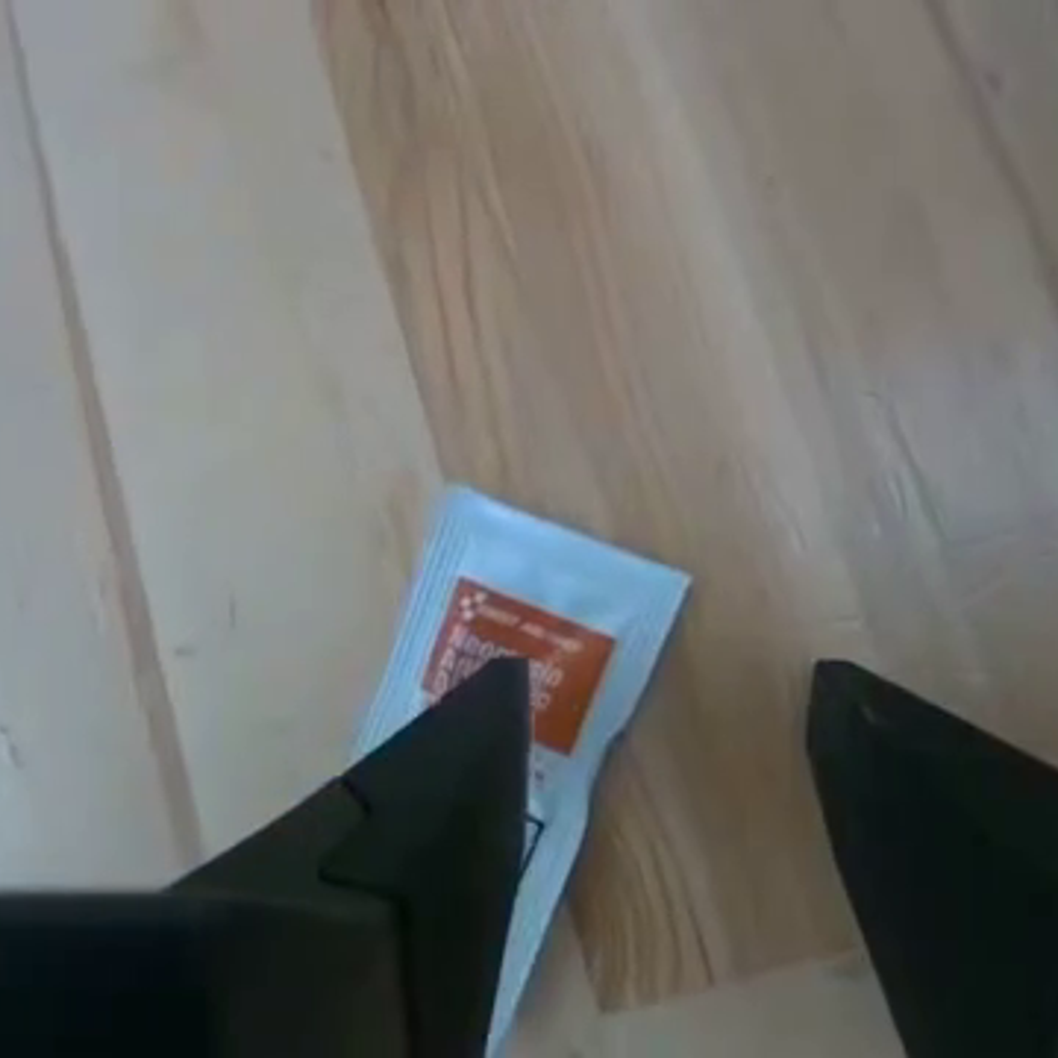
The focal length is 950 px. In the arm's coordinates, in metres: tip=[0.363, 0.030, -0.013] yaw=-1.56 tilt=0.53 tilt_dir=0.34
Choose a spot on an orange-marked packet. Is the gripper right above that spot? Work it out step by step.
Orange-marked packet: at (571, 680)
Where the gripper would land: (678, 695)
Offset right in the picture ≈ -0.012 m
Offset up in the picture ≈ 0.002 m
Picture right, in the arm's axes = (cos(yaw), sin(yaw)) = (cos(-1.56), sin(-1.56)) = (0.011, -1.000)
Picture up, in the arm's axes = (-sin(yaw), cos(yaw)) = (1.000, 0.011)
Move = offset right * picture right + offset up * picture up = -0.012 * (0.011, -1.000) + 0.002 * (1.000, 0.011) = (0.002, 0.012) m
Goal = tip + move = (0.363, 0.030) + (0.002, 0.012) = (0.365, 0.042) m
Distance to move = sqrt(0.002^2 + 0.012^2) = 0.012 m
Lined up (within 0.02 m)? 0.012 < 0.02, so yes
